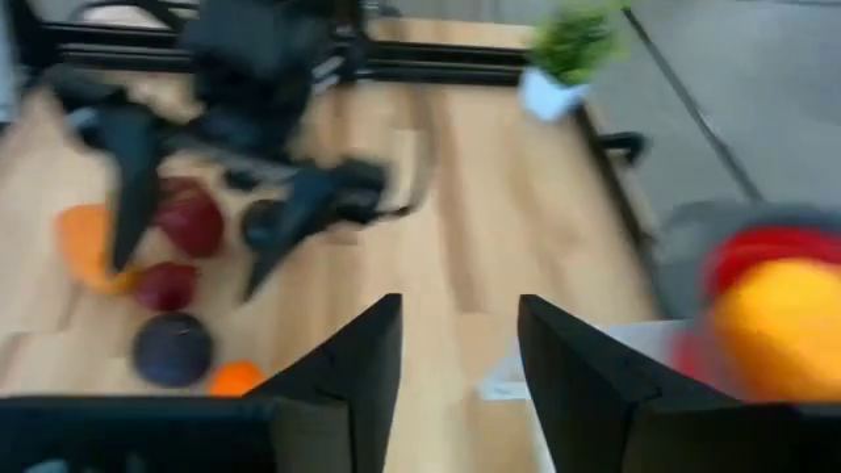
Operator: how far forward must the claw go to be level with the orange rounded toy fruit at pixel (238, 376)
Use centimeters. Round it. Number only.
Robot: 18
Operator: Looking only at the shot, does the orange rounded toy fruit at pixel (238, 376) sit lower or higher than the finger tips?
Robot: lower
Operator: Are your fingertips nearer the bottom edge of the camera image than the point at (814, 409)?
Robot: no
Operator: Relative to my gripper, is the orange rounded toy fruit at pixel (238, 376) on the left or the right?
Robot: left
